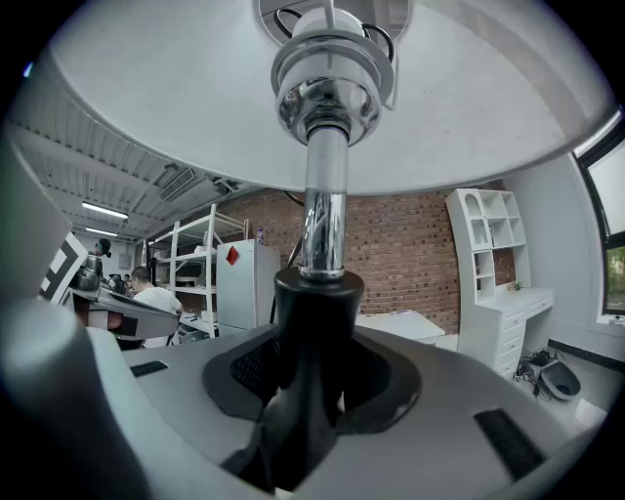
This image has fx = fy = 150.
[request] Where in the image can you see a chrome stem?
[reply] x=321, y=216
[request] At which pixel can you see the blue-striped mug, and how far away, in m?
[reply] Blue-striped mug not visible
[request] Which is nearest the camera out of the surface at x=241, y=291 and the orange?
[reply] Not in this picture
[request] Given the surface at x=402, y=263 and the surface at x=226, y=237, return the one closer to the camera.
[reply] surface at x=402, y=263
